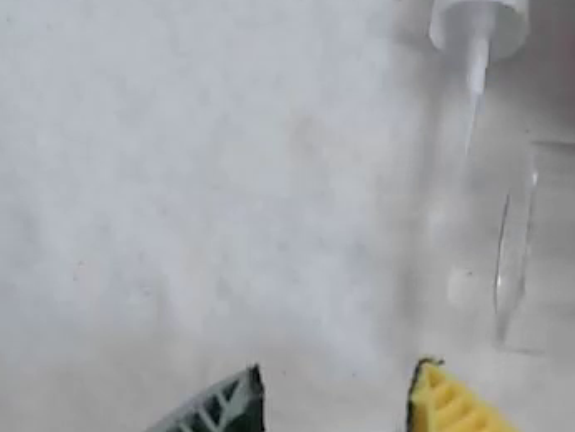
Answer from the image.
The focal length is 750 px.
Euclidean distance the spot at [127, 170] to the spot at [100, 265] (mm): 25
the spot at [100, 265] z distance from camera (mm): 183
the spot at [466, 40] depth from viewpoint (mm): 182
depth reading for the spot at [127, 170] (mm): 191
